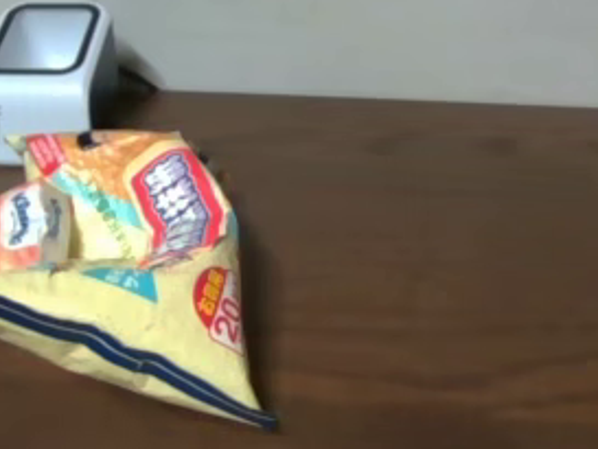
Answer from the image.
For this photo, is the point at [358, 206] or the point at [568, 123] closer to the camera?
point at [358, 206]

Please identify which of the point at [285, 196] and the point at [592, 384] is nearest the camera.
point at [592, 384]

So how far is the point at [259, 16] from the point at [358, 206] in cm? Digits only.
20.9

